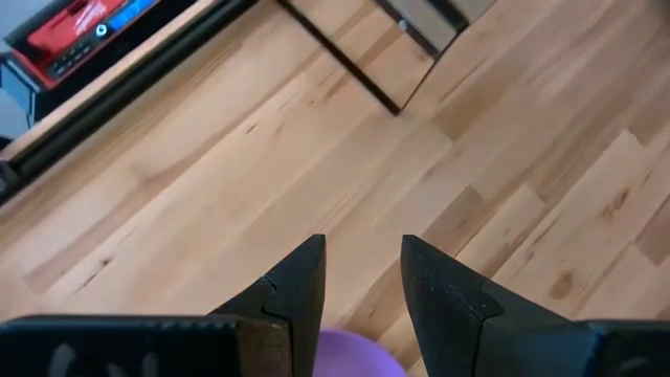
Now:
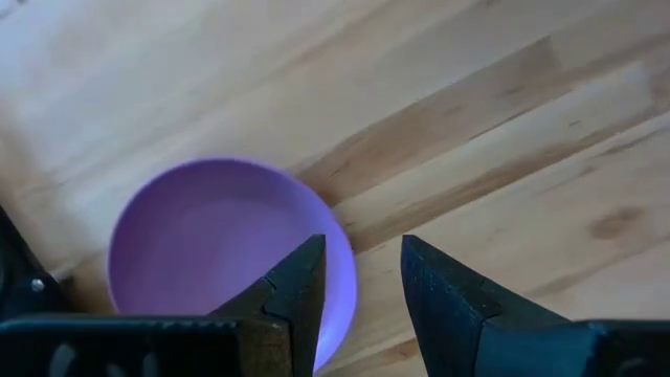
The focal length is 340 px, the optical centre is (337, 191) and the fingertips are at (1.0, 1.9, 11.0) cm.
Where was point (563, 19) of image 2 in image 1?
[474, 173]
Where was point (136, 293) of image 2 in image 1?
out of view
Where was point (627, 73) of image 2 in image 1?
[523, 191]
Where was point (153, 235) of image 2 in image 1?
out of view
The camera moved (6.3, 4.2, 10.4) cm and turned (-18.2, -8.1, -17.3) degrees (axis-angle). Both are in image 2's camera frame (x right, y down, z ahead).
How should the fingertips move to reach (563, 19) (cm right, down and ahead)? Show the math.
Match in image 1: (474, 173)
Lens distortion: small
Without the rotation = (474, 173) rotated by (18.2, 8.1, 17.3) degrees = (559, 112)
Disparity in y = 112 - 19 = 93 px
Pixels from centre = 112 - 191 = -79 px
Depth = (focal length · move down - pixels from centre · move ahead) / disparity = (340 · 4.2 - (-79) · 10.4) / 93 = (1428 - (-821.6)) / 93 = 2249.6 / 93 = 24.2 cm
Right of the camera ≈ 16.3 cm
Down from the camera ≈ -12.4 cm
From the fingertips = (right, down, depth) - fingertips = (16.3, -12.4, 24.2) - (1.0, 1.9, 11.0) = (15.3, -14.3, 13.2) cm
Would the fingertips close on that exact spot? no
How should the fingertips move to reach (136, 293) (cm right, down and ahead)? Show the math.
Match in image 1: out of view, so can't triangulate
Depth ≈ 27.3 cm
Right of the camera ≈ -16.3 cm
Down from the camera ≈ 8.3 cm
From the fingertips = (right, down, depth) - fingertips = (-16.3, 8.3, 27.3) - (1.0, 1.9, 11.0) = (-17.3, 6.4, 16.3) cm
Would the fingertips close on that exact spot? no
